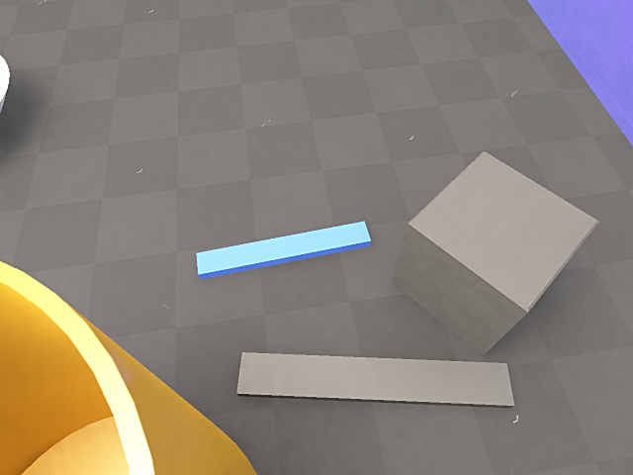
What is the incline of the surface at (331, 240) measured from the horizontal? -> 0°
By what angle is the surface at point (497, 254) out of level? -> 0°
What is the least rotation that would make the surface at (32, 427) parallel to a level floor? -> 90°
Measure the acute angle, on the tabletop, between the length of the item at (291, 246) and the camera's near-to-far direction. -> 79°
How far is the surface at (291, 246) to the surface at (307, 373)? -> 3 inches
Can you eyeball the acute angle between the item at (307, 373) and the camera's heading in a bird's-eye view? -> 87°
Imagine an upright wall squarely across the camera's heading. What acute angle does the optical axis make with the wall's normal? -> 58°
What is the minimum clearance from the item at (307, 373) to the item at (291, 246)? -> 2 inches
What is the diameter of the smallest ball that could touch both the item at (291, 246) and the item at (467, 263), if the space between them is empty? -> 1 inch
